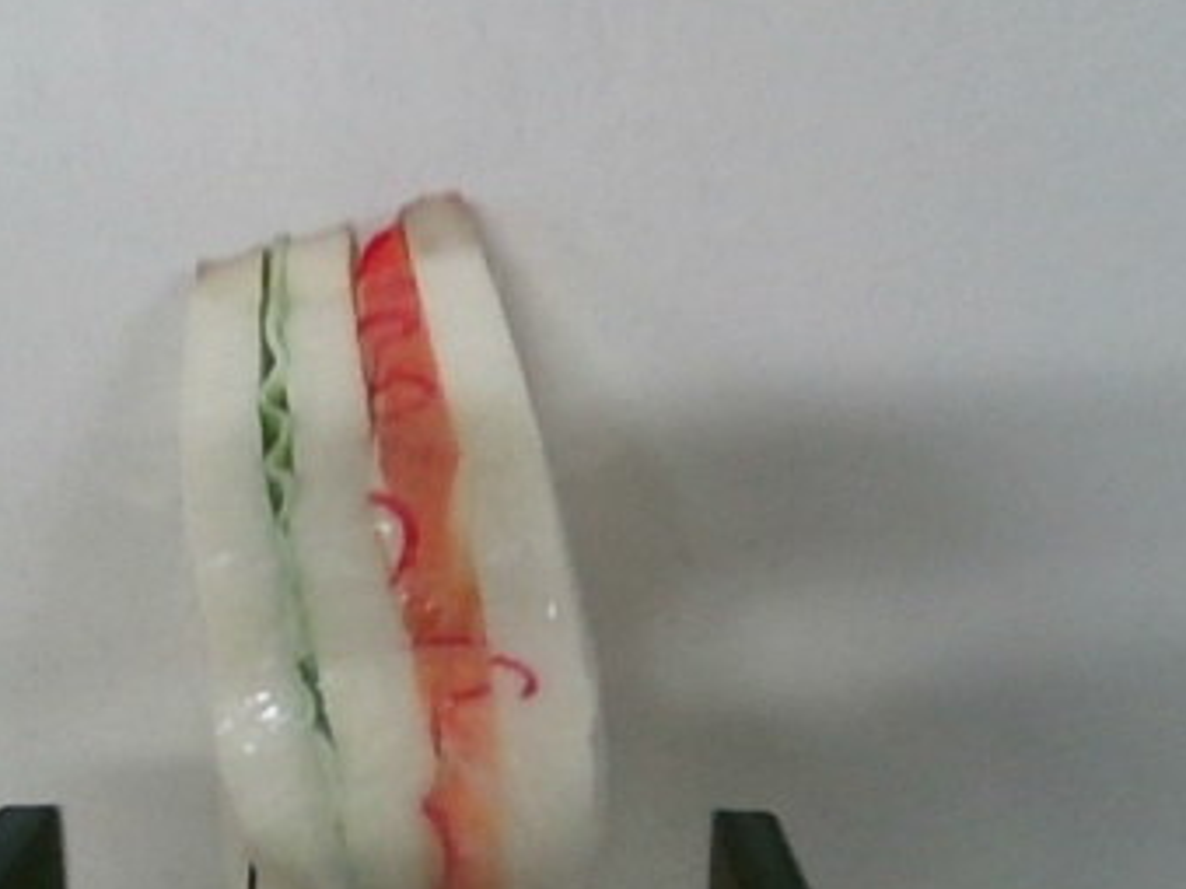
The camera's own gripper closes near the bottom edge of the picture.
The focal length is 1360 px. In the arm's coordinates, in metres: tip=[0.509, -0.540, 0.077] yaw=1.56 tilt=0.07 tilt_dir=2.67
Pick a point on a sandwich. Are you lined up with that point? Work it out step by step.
Sandwich: pixel (400, 680)
Spot straight below the gripper: (395, 852)
Offset right in the image: about 0.001 m
Offset up in the image: about 0.019 m
Image right, in the arm's axes = (cos(yaw), sin(yaw)) = (cos(1.56), sin(1.56)) = (0.011, 1.000)
Image up, in the arm's axes = (-sin(yaw), cos(yaw)) = (-1.000, 0.011)
Move = offset right * image right + offset up * image up = 0.001 * (0.011, 1.000) + 0.019 * (-1.000, 0.011) = (-0.019, 0.001) m
New position = tip + move = (0.509, -0.540) + (-0.019, 0.001) = (0.490, -0.539) m
Length of the move = sqrt((-0.019)^2 + 0.001^2) = 0.019 m
Lined up (within 0.02 m)? 0.019 < 0.02, so yes
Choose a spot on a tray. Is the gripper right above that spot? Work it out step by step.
Tray: pixel (1047, 190)
Spot straight below the gripper: (395, 852)
Offset right in the image: about 0.108 m
Offset up in the image: about 0.083 m
Image right, in the arm's axes = (cos(yaw), sin(yaw)) = (cos(1.56), sin(1.56)) = (0.011, 1.000)
Image up, in the arm's axes = (-sin(yaw), cos(yaw)) = (-1.000, 0.011)
Move = offset right * image right + offset up * image up = 0.108 * (0.011, 1.000) + 0.083 * (-1.000, 0.011) = (-0.082, 0.109) m
New position = tip + move = (0.509, -0.540) + (-0.082, 0.109) = (0.427, -0.431) m
Length of the move = sqrt((-0.082)^2 + 0.109^2) = 0.136 m
Lined up (within 0.02 m)? 0.136 >= 0.02, so no
